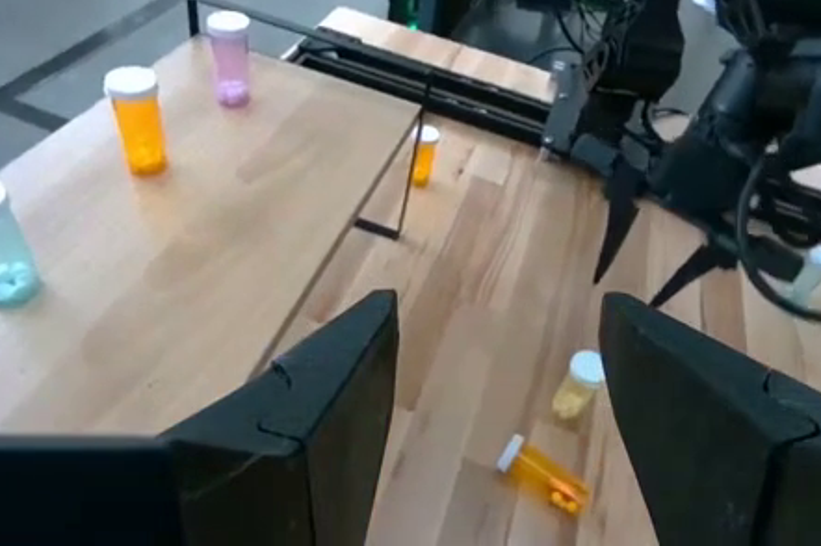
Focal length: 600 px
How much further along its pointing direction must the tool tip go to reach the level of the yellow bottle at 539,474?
23.3 centimetres
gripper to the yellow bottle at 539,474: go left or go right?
right
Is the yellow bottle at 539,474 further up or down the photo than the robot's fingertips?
down
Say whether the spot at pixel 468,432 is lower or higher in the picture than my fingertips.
lower
